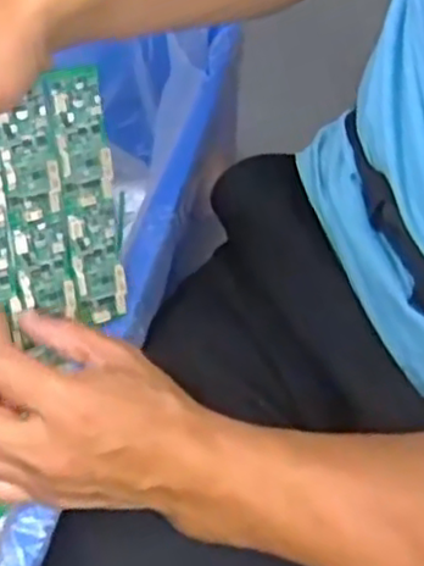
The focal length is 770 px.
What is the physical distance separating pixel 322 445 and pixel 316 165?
18.6 cm

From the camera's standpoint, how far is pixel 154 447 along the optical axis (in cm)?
39.1

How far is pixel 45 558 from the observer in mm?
422

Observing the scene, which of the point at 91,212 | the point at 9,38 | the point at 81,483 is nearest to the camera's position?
the point at 9,38

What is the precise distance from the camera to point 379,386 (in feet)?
1.526

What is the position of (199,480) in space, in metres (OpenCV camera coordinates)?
(-0.007, 0.094, 0.398)

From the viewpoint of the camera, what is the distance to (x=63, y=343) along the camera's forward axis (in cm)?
40.6

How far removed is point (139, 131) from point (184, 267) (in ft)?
0.697

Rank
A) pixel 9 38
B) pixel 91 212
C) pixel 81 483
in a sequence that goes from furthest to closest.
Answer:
pixel 91 212, pixel 81 483, pixel 9 38

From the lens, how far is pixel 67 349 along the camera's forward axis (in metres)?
0.406

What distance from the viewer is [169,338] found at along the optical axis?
0.482 metres

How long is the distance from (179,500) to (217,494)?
19 mm

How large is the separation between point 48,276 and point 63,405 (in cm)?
8.6

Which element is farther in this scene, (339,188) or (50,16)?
(339,188)

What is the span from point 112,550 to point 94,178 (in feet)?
0.656

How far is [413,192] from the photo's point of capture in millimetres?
400

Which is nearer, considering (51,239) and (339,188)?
(51,239)

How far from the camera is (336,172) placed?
47.5 centimetres

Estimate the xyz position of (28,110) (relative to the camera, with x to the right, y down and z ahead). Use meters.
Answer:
(-0.095, -0.089, 0.384)

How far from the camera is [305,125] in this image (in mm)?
1052

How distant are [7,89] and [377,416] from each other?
0.874 ft

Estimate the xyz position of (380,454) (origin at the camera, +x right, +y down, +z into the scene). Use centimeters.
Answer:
(8.1, 8.1, 40.1)

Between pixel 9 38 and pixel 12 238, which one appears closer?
pixel 9 38
